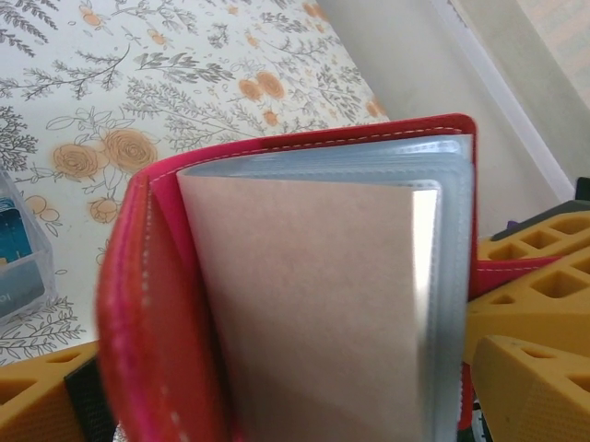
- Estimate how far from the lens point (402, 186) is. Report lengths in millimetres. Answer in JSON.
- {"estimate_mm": 66}
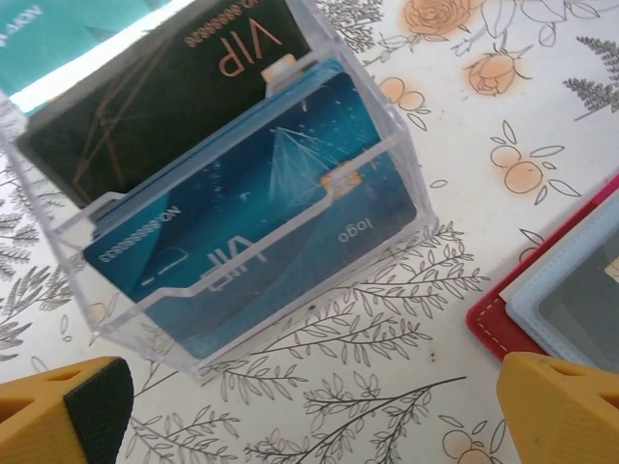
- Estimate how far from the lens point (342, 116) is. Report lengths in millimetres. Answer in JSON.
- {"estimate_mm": 108}
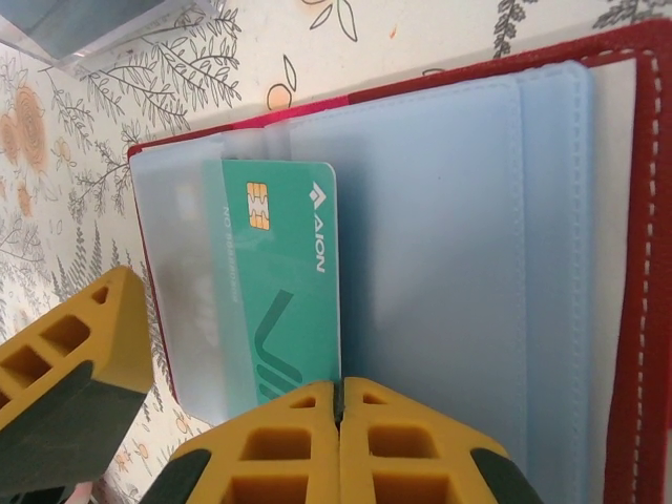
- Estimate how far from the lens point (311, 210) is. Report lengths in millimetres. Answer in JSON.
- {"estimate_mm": 85}
